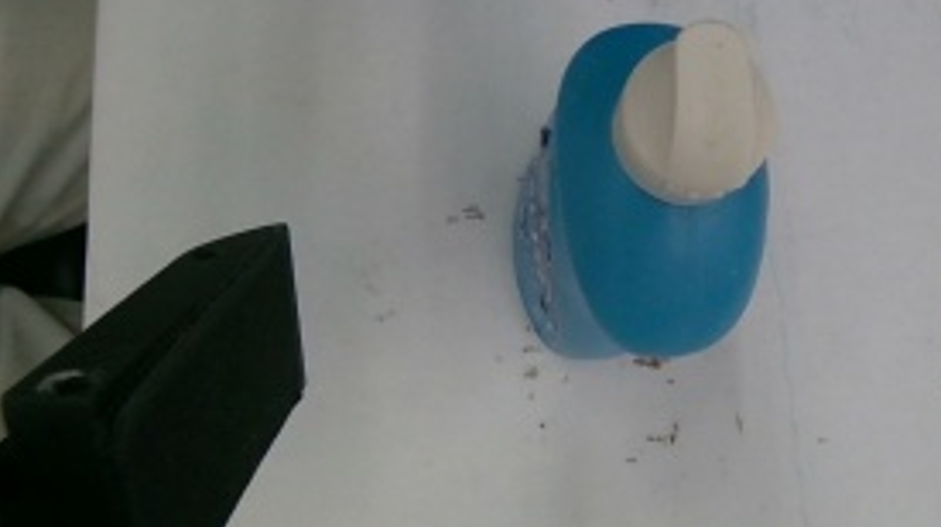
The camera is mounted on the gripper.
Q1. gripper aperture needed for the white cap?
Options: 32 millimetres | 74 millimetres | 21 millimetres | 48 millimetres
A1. 32 millimetres

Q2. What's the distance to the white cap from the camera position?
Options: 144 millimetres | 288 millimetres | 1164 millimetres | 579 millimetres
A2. 144 millimetres

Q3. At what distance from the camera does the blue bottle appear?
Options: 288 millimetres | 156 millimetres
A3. 156 millimetres

